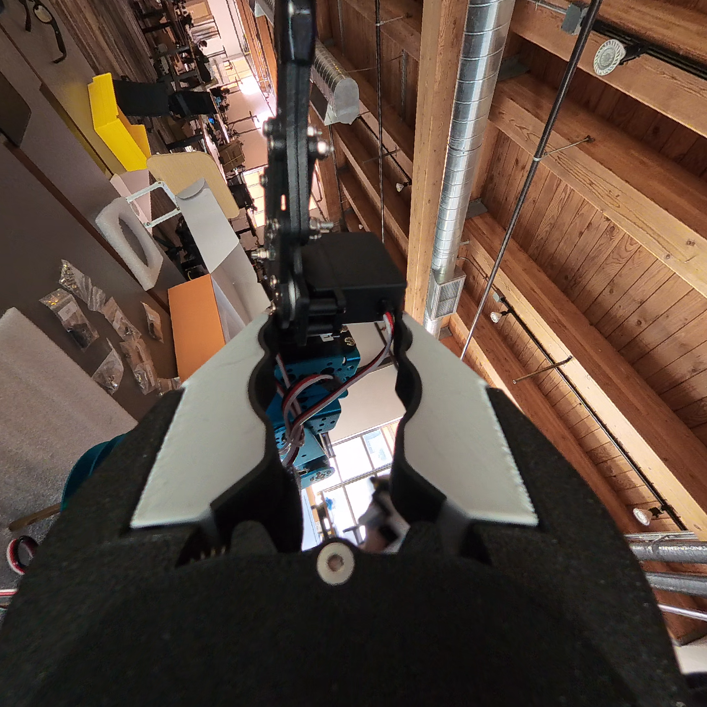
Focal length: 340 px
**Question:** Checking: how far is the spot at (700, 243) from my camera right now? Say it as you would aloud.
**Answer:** one hundred sixty-three centimetres

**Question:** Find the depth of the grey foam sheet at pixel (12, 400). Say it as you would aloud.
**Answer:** twenty-four centimetres

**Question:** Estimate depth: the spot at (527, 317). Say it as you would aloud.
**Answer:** three hundred eleven centimetres

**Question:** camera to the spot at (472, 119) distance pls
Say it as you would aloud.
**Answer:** two hundred thirty-three centimetres

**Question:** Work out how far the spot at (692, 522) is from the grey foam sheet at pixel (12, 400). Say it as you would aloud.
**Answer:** three hundred thirty-two centimetres

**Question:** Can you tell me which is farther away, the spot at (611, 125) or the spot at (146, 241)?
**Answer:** the spot at (611, 125)

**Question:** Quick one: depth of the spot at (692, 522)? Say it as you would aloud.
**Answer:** two hundred twenty-eight centimetres

